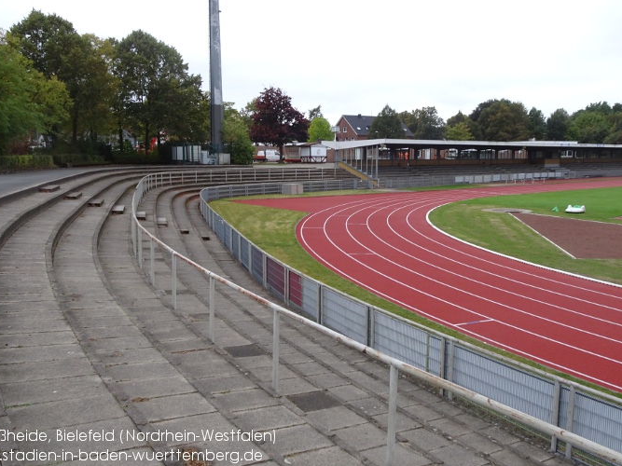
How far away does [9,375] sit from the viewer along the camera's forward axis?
6045 mm

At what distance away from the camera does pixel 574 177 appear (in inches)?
2954

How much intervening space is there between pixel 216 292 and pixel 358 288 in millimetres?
6360

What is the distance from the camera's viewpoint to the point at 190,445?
4737 millimetres

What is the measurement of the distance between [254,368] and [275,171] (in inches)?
1878

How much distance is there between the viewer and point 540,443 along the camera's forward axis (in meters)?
6.35

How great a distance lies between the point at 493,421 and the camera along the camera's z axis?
674 centimetres

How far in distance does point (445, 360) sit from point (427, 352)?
403 millimetres

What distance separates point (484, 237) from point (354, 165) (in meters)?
37.7

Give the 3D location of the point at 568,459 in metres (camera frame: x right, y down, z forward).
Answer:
(2.85, 2.51, 5.84)

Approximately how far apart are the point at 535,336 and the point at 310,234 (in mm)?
16951

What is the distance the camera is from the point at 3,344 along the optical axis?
22.9 ft

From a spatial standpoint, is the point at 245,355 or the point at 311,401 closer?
the point at 311,401

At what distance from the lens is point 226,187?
4303cm

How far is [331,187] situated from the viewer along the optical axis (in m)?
53.7

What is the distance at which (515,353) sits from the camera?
12.1 m

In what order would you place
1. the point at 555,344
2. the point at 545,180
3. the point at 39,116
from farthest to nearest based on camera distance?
the point at 545,180 > the point at 39,116 > the point at 555,344

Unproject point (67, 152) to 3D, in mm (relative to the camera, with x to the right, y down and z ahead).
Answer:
(-21495, -7133, 48555)

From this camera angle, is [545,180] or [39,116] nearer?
[39,116]

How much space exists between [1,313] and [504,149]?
244 feet

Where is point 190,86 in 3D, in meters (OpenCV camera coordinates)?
(-13.24, -16.20, 60.02)

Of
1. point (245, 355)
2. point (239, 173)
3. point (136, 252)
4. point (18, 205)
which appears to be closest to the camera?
point (245, 355)

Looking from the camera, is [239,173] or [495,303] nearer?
[495,303]
